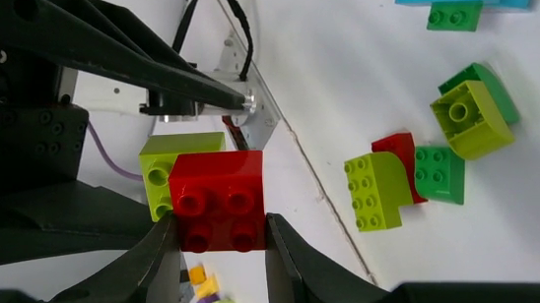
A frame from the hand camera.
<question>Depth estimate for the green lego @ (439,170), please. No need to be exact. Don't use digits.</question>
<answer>thirty centimetres</answer>
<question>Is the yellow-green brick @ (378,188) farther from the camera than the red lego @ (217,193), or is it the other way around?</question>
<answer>the yellow-green brick</answer>
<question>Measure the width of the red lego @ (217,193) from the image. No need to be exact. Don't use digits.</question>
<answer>three centimetres</answer>
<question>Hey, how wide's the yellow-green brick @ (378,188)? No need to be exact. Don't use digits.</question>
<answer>five centimetres</answer>
